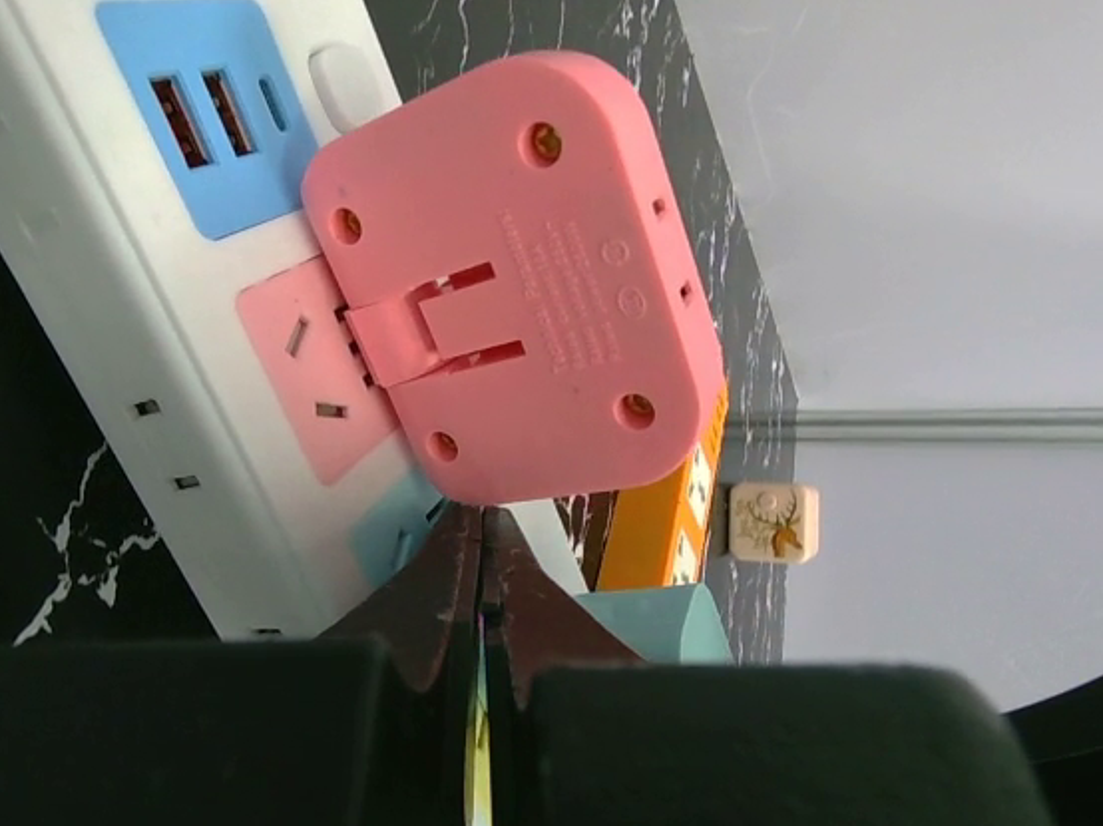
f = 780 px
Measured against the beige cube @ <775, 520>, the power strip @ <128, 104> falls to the left in the image.
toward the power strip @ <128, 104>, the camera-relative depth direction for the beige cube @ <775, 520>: closer
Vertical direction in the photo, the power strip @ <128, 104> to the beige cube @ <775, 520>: down.
